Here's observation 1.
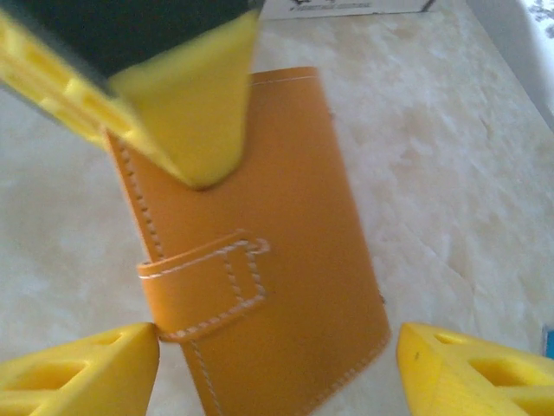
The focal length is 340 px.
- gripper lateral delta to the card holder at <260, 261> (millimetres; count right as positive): -5
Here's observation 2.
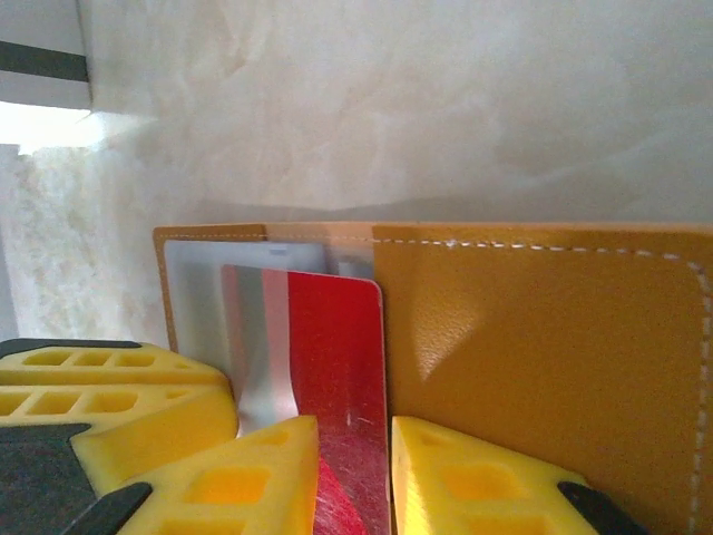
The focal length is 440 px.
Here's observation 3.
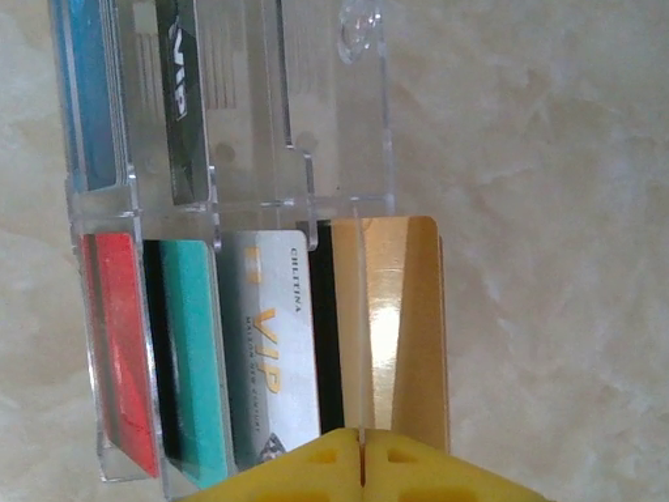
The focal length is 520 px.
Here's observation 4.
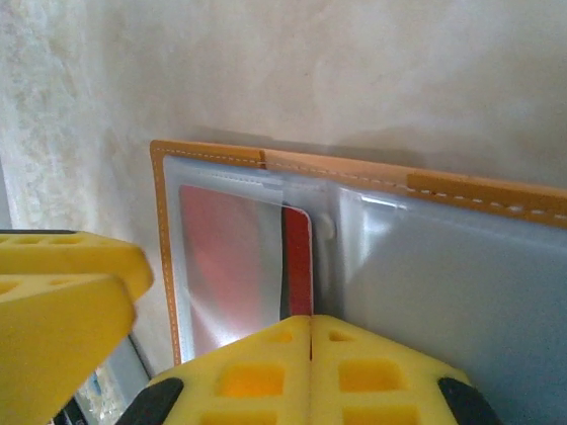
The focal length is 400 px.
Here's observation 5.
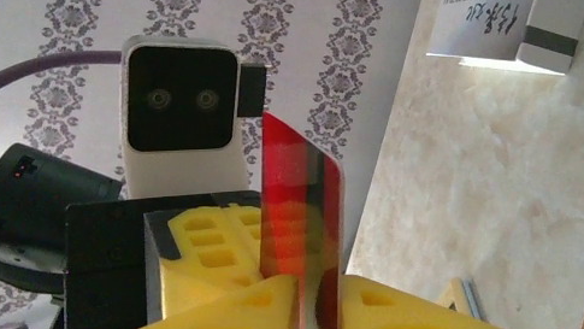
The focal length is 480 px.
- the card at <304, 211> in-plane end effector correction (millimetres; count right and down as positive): [-2, -21]
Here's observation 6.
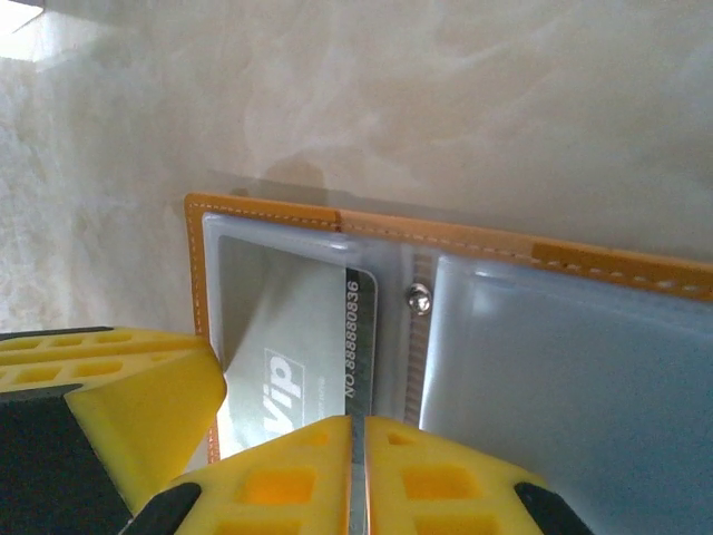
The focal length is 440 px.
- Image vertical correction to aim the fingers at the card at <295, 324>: up
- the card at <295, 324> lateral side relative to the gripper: left
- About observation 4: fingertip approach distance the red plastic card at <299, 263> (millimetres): 8
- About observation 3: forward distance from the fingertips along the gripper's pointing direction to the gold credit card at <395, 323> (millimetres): 45
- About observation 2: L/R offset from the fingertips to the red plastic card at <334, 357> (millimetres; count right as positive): -5
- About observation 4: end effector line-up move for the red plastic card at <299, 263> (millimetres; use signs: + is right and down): [-3, -15]
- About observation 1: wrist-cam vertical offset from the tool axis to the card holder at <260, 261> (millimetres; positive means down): -17
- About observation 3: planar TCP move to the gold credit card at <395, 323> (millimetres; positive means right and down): [10, 0]
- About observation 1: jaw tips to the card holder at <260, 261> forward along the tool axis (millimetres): 13
